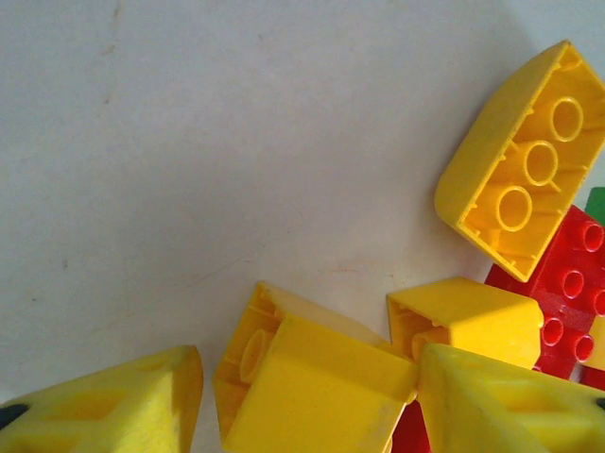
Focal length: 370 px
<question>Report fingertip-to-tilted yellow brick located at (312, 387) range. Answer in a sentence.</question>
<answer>Right now, the tilted yellow brick located at (312, 387) is 0.012 meters from the gripper tips.</answer>
